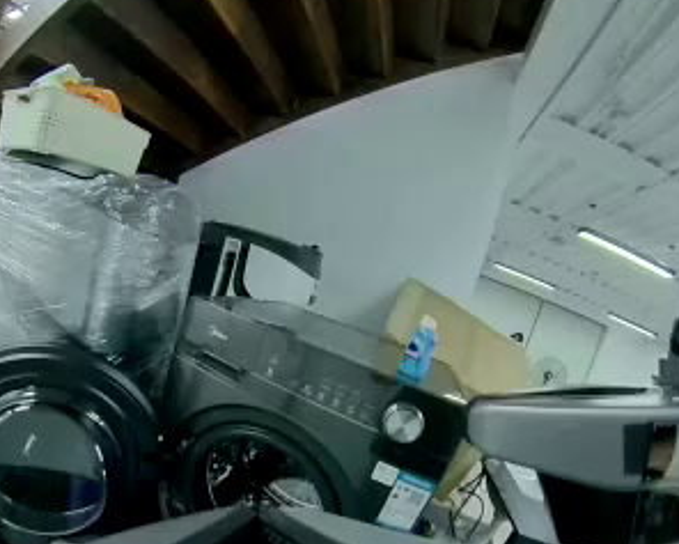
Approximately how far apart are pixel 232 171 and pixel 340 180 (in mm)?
574

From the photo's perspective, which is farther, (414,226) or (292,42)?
(414,226)

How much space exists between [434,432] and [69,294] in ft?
2.440

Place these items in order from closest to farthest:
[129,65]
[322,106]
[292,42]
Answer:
1. [129,65]
2. [292,42]
3. [322,106]

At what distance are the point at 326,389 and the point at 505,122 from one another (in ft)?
6.148

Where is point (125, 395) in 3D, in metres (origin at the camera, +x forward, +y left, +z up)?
(0.537, 0.399, -0.227)

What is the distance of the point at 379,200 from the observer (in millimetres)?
1876

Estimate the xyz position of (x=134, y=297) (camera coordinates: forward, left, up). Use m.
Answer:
(0.690, 0.459, -0.045)

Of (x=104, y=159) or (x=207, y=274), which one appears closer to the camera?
(x=104, y=159)

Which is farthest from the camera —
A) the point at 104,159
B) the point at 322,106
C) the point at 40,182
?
the point at 322,106

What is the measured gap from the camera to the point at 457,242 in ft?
6.532

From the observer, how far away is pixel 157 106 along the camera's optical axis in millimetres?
1388

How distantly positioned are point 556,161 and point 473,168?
138.3 centimetres

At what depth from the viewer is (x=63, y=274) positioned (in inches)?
22.11

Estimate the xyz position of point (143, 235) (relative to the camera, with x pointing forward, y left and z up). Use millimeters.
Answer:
(676, 416, 93)

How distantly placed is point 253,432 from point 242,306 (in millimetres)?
276

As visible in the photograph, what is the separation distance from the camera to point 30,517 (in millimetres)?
387

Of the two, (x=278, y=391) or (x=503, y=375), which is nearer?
(x=278, y=391)

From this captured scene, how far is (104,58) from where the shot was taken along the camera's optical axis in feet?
3.372

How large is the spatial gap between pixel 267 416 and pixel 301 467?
11.4 cm

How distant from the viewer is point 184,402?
63.3cm

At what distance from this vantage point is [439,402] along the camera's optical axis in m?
0.533

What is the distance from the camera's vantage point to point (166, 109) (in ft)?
4.742
